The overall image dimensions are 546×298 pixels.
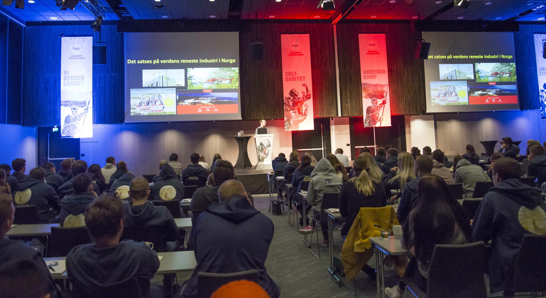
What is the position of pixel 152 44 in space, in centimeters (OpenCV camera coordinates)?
(-392, -341, 1101)

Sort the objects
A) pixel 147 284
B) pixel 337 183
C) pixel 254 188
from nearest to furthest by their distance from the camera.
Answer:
pixel 147 284, pixel 337 183, pixel 254 188

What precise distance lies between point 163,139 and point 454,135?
35.7 ft

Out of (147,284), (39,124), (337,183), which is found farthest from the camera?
(39,124)

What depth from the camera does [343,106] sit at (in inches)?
464

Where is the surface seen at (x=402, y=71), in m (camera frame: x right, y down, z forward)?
(4.62, -2.76, 12.06)

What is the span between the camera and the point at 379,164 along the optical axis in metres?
6.53

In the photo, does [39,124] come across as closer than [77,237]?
No

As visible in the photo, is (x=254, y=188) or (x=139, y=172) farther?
(x=139, y=172)

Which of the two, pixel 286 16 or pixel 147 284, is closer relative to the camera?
pixel 147 284

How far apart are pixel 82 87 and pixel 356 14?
9339mm

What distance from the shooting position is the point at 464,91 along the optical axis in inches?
470

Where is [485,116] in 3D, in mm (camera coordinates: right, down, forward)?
(8316, -1271, 13242)

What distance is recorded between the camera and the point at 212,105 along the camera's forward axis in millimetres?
10969

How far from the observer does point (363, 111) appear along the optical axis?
11.6 m

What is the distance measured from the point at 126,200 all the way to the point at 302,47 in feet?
29.9

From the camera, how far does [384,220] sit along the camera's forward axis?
3.12 m

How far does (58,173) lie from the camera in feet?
19.7

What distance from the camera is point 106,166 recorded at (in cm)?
682

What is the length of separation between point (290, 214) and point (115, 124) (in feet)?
25.8

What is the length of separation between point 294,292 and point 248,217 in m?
1.69

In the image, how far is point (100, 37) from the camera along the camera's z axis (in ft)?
36.5

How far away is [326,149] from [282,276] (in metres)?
9.10
